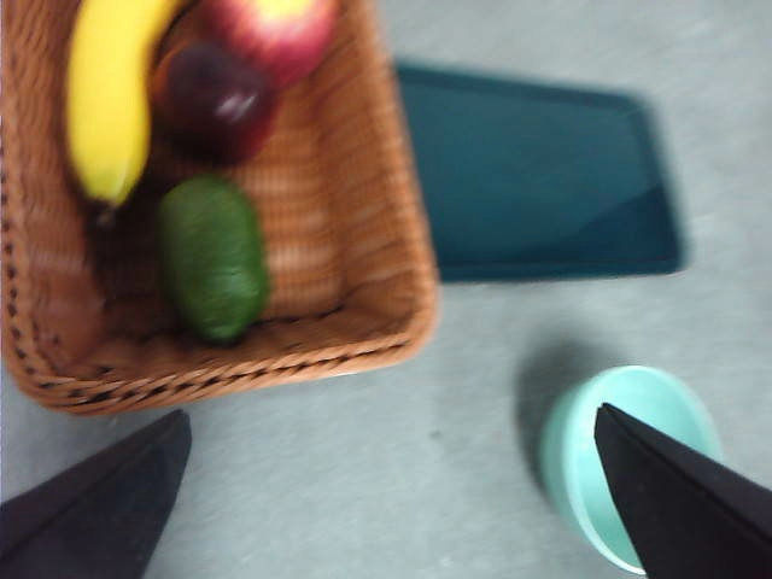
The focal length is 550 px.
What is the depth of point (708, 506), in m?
0.08
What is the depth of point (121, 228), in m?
0.29
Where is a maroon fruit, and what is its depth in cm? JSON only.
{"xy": [218, 98], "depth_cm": 26.8}
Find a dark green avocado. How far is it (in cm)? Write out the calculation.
Pixel: (216, 256)
Endpoints: (200, 175), (226, 343)
Span in the image = sqrt((226 - 200)^2 + (343 - 175)^2) = 170 px
Real span ≈ 8.6 cm
Depth = focal length * real span / span in the image = 550 * 8.6 / 170 = 27.8 cm
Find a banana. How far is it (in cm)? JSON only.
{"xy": [106, 91], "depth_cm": 26.7}
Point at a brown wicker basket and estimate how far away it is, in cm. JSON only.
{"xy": [408, 270], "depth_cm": 29.5}
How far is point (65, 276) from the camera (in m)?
0.26
